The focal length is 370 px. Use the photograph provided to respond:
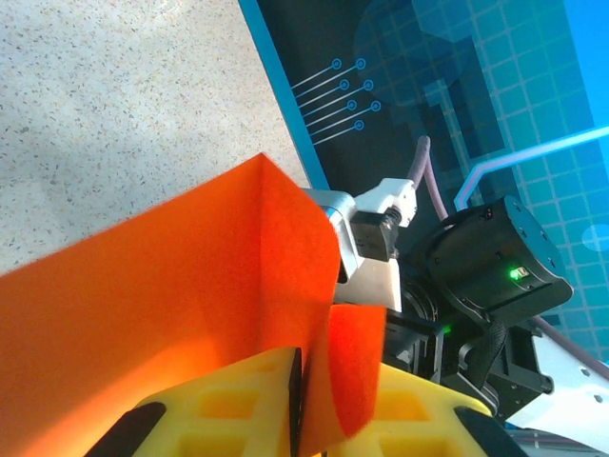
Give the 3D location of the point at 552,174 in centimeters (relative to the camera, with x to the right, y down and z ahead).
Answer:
(36.9, -7.9, 54.5)

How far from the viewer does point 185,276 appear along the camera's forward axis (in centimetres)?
11.6

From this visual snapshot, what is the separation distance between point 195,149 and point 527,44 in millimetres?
475

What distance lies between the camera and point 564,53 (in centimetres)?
49.5

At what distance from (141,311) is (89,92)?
0.31 m

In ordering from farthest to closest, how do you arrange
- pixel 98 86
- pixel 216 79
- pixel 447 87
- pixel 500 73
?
pixel 447 87, pixel 500 73, pixel 216 79, pixel 98 86

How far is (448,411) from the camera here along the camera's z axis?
0.200ft

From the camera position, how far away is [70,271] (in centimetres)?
9.6

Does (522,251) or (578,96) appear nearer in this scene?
(522,251)

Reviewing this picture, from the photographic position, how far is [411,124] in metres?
0.62

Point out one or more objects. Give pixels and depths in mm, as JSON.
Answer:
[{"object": "paper", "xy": [171, 286], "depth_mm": 114}]

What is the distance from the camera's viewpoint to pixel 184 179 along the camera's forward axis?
40.9cm

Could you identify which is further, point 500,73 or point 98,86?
point 500,73

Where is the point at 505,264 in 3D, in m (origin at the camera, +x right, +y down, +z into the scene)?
(0.111, 0.020, 0.204)

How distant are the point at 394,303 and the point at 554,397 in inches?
5.76

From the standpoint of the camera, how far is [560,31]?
49.1 cm

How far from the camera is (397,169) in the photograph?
2.144 feet

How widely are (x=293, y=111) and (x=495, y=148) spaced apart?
344 mm
